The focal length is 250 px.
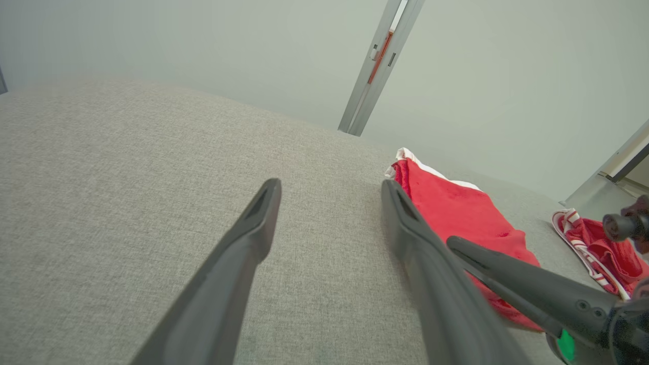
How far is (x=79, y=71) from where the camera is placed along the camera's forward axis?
2.117 feet

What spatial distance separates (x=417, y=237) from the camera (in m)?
0.076

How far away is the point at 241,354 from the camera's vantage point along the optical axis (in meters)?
0.156

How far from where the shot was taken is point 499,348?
0.165ft

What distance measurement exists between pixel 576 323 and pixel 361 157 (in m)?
0.299

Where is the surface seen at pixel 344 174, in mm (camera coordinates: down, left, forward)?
(-11, -27, 334)

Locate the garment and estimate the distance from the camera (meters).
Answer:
(456,211), 0.268 meters

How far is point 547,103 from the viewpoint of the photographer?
2.485 feet

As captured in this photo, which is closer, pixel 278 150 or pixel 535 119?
pixel 278 150

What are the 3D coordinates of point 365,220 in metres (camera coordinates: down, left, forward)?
(0.041, -0.045, 0.274)

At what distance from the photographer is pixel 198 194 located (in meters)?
0.231

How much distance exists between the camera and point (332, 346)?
0.579 ft

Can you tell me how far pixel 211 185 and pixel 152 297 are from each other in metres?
0.110

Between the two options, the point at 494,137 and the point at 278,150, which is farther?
the point at 494,137

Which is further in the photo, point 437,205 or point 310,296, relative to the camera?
point 437,205

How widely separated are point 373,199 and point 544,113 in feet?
2.745

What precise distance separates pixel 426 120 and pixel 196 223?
0.750m

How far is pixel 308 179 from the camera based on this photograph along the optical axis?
299 millimetres
